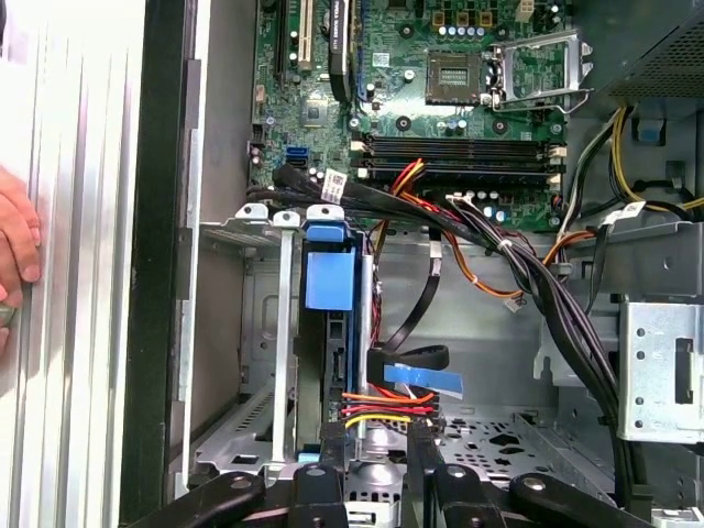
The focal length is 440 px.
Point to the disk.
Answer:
[331, 278]

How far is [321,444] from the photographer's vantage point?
136 mm

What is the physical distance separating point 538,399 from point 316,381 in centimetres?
22.6

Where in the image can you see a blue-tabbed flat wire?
(428, 381)

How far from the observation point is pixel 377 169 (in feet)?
1.022

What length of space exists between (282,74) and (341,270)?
21.4 cm

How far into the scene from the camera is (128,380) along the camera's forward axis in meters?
0.186

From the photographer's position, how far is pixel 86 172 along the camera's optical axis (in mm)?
370

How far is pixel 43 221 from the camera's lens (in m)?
0.371

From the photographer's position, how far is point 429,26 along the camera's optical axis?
34.2 cm

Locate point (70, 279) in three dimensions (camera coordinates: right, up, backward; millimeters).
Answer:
(-238, -10, -369)

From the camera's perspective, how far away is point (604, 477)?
0.241m

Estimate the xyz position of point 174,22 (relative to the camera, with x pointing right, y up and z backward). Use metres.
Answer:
(-0.077, 0.108, -0.190)

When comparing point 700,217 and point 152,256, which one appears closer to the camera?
point 152,256

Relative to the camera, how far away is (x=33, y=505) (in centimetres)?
36.3

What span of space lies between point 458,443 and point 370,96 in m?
0.264

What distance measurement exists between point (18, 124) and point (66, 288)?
0.149m

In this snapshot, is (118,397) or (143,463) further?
(118,397)
